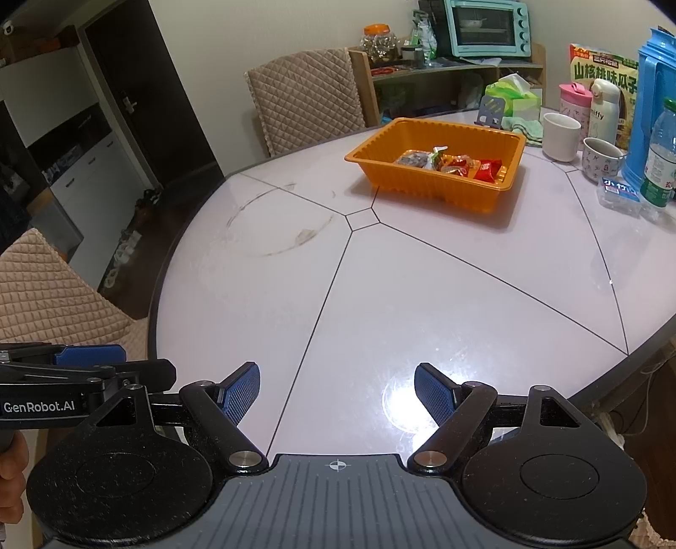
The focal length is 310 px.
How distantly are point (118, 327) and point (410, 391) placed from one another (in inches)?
41.75

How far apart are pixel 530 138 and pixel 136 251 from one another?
8.546 ft

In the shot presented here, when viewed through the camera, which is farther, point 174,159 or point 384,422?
point 174,159

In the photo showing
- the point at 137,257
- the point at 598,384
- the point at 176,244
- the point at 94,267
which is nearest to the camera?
the point at 598,384

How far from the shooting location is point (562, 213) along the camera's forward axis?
15.99 inches

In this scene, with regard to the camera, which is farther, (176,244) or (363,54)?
(363,54)

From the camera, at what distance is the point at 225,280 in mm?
477

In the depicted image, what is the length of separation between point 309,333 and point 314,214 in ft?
0.793

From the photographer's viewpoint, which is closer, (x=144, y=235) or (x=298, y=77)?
(x=298, y=77)

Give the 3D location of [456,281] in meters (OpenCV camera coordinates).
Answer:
(0.148, -0.013, 0.376)

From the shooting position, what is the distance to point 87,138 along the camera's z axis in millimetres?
1897

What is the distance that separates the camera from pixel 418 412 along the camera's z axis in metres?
0.285

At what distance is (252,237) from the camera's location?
0.535 metres

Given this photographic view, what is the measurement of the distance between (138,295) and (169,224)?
2.577 feet

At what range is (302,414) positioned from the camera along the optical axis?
31.2cm

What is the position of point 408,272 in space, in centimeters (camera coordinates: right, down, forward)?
(9.1, -2.6, 40.2)

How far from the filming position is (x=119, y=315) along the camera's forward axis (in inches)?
37.00

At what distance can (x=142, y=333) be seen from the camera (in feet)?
3.102

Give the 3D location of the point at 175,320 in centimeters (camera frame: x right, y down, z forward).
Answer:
(-25.4, 4.4, 44.9)

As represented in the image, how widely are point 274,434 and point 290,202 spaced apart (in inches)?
16.66

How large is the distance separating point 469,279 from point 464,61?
1.228 metres

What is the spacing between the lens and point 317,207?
21.48 inches

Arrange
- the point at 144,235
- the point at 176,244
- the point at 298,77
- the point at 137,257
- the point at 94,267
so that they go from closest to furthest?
the point at 176,244 → the point at 298,77 → the point at 94,267 → the point at 137,257 → the point at 144,235
